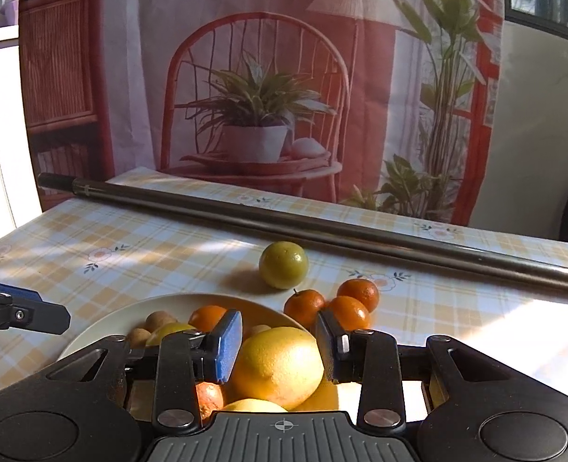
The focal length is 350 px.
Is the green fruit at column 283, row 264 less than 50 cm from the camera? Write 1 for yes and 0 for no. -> 1
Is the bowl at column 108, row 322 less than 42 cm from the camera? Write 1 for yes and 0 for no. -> 1
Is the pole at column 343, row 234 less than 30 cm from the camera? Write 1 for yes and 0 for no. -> 0
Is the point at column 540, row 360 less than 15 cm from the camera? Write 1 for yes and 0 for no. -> 0
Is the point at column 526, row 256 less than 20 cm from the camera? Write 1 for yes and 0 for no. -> 0
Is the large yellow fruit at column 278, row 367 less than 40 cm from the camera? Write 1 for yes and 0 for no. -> 1
